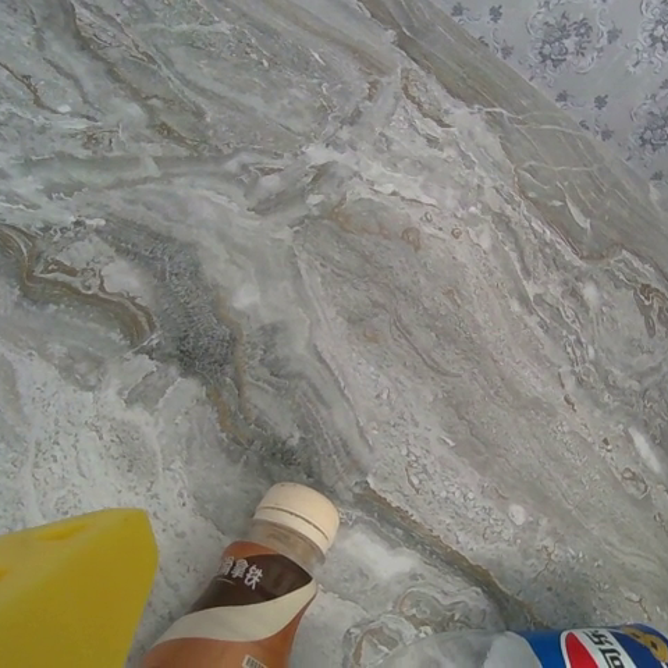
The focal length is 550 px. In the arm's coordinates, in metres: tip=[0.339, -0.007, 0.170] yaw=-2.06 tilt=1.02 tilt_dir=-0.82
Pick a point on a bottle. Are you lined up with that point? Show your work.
Bottle: pixel (241, 622)
Spot straight below the gripper: (261, 582)
Error right in the picture ≈ -0.006 m
Error up in the picture ≈ -0.012 m
Picture right, in the arm's axes = (cos(yaw), sin(yaw)) = (cos(-2.06), sin(-2.06)) = (-0.470, -0.883)
Picture up, in the arm's axes = (-sin(yaw), cos(yaw)) = (0.883, -0.470)
Move = error right · picture right + error up · picture up = -0.006 · (-0.470, -0.883) + (-0.012) · (0.883, -0.470) = (-0.008, 0.011) m
Target = tip + move = (0.339, -0.007) + (-0.008, 0.011) = (0.331, 0.004) m
Distance to move = √((-0.008)² + 0.011²) = 0.014 m
Lined up (within 0.02 m)? 0.014 < 0.02, so yes
